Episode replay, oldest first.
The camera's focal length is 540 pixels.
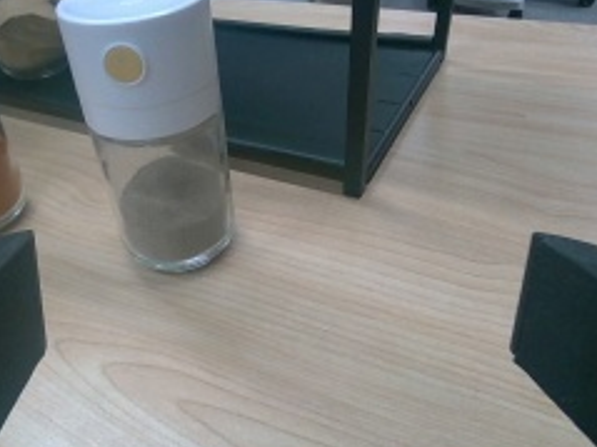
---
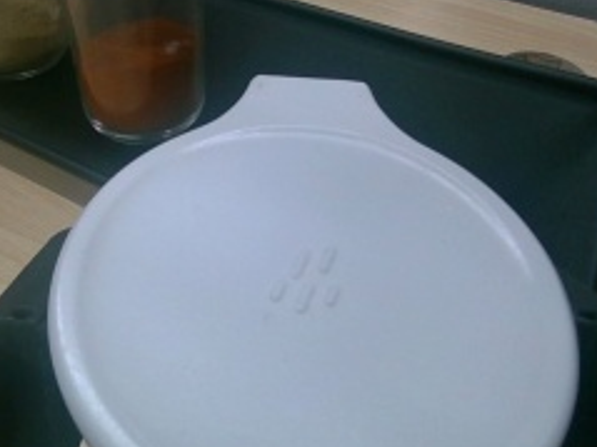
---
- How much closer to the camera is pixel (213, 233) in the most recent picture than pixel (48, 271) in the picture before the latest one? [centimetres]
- 19.5cm.
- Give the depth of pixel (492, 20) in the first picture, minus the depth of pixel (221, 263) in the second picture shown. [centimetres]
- 44.8cm.
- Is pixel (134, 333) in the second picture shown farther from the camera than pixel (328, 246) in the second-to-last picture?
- Nope.
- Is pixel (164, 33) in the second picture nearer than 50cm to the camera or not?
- Yep.
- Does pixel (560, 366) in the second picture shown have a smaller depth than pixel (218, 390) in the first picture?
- Yep.
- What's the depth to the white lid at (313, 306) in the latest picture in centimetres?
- 7.4cm.
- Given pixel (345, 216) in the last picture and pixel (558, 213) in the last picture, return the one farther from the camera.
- Pixel (558, 213) in the last picture.
